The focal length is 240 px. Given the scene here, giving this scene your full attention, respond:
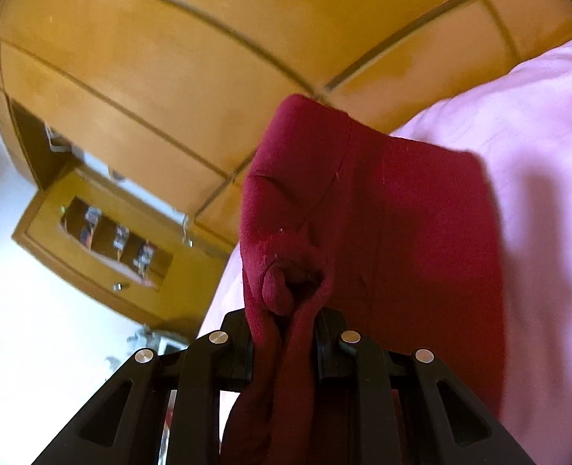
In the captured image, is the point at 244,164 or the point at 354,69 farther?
the point at 244,164

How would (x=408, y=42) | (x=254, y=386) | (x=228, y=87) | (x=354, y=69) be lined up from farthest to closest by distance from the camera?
1. (x=228, y=87)
2. (x=354, y=69)
3. (x=408, y=42)
4. (x=254, y=386)

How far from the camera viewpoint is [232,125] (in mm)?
506

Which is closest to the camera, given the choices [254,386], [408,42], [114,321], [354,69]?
[254,386]

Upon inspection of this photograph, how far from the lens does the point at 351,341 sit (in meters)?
0.076

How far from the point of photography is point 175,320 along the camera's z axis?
76.82 inches

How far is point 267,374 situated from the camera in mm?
75

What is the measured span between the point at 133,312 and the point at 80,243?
0.855 meters

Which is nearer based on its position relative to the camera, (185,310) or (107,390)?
(107,390)

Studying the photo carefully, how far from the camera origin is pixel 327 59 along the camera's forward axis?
342 mm

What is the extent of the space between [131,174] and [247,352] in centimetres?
86.7

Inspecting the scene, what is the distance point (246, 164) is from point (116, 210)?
213.9cm

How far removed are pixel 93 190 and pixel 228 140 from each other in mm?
2320

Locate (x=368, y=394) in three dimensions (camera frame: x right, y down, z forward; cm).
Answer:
(2.2, 4.3, 5.3)

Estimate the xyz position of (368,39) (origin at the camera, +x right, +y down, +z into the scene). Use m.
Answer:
(0.134, -0.312, 0.293)

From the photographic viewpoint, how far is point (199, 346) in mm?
72

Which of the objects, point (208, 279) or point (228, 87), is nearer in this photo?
point (228, 87)

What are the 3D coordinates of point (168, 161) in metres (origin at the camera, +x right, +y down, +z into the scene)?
(-0.342, -0.206, 0.639)

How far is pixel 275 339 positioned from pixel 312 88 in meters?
0.441

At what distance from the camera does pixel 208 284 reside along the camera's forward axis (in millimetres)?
2218

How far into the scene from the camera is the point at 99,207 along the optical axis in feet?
6.364

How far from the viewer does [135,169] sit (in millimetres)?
692

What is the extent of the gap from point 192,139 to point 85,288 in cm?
203.4
